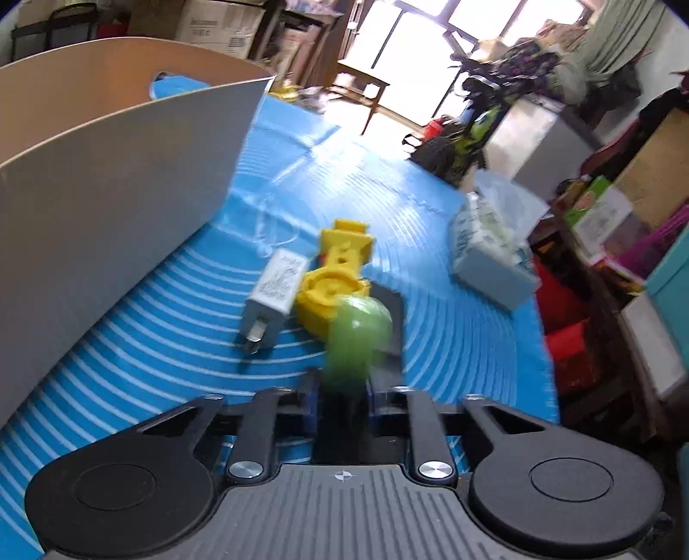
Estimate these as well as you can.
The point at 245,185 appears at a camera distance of 11 in.
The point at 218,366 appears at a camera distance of 6 in.
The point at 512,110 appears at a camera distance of 56 in.
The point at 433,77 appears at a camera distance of 92 in.
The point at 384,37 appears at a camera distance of 84 in.
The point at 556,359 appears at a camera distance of 26 in.
